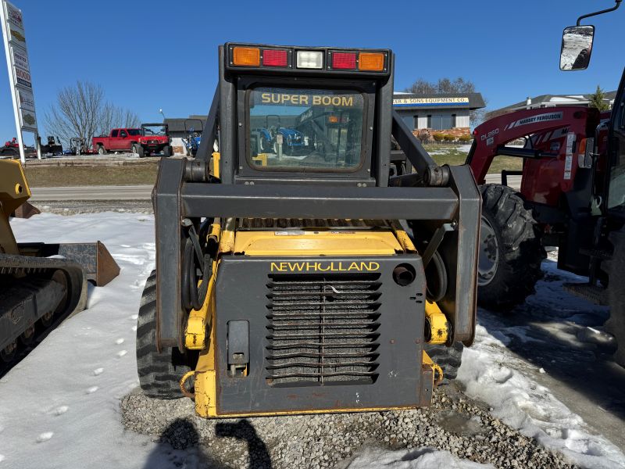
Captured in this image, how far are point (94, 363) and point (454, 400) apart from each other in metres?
2.72

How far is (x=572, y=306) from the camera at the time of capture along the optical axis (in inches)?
189

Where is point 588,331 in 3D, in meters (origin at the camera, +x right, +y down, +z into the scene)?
(2.53, 0.89, 4.12)

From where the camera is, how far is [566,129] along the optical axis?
457cm

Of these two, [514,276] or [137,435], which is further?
[514,276]

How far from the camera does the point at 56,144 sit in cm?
3369

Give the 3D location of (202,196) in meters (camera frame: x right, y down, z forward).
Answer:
(-0.57, -0.20, 2.33)

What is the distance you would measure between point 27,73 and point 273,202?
1625 centimetres

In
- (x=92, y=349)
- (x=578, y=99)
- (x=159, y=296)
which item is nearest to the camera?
(x=159, y=296)

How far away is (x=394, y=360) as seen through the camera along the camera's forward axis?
2520 millimetres

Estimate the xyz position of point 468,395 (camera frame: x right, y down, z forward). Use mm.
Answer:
(1103, 1136, 3178)

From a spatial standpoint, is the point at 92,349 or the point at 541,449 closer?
the point at 541,449

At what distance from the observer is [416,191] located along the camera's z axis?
2.52 metres

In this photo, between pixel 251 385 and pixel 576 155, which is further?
pixel 576 155

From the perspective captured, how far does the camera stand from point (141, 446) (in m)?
2.59

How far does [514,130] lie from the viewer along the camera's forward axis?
510 centimetres

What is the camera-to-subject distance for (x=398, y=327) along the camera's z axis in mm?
2516

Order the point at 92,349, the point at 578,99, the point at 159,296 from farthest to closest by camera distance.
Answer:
the point at 578,99, the point at 92,349, the point at 159,296

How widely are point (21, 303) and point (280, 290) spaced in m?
2.19

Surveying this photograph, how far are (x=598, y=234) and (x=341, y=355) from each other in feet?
9.05

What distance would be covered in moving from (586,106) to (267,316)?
3.87 meters

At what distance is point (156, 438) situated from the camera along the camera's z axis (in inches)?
105

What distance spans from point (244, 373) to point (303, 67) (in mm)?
1889
